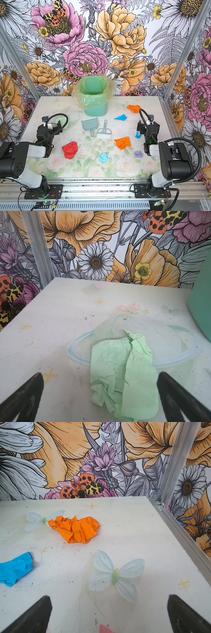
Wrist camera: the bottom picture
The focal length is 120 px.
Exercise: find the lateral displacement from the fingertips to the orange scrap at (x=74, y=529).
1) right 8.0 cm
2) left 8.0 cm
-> 2
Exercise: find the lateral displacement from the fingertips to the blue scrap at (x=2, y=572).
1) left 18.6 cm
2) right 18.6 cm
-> 1
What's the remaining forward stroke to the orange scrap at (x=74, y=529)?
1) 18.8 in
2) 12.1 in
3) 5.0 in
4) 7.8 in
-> 4
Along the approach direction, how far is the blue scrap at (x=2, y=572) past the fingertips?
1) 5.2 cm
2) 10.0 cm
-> 2
